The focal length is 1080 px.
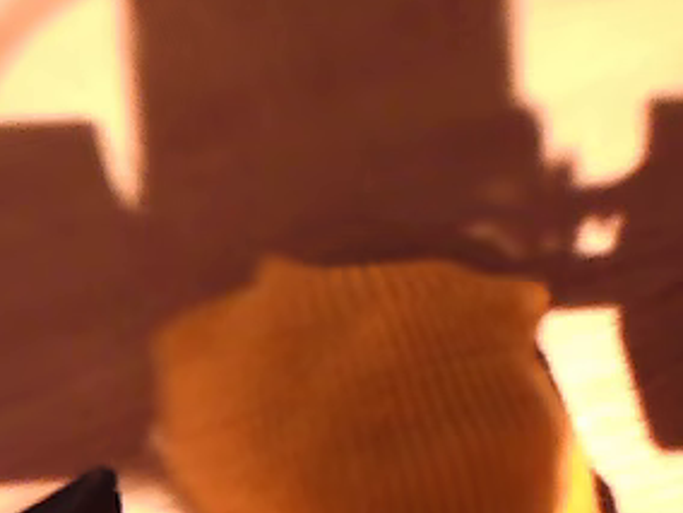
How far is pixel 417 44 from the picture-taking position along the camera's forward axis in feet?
0.70

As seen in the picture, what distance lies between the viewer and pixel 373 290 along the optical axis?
19.0cm

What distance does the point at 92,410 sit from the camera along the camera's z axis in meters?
0.22

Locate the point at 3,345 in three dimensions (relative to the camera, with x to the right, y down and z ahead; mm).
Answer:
(-66, 17, 217)

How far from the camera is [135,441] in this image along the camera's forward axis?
0.708 ft

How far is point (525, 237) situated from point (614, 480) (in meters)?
0.05

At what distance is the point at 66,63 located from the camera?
21.6 cm

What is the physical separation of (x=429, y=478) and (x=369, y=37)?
88 millimetres

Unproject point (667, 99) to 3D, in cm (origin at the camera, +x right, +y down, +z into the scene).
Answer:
(6.4, -3.1, 21.0)

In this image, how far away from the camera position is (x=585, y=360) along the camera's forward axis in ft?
0.69

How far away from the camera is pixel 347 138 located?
0.21 meters

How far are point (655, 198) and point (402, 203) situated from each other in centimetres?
5.0

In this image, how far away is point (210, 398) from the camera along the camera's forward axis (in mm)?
194

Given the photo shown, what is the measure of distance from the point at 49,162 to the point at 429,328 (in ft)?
0.28

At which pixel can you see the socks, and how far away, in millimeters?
(381, 509), 173 millimeters
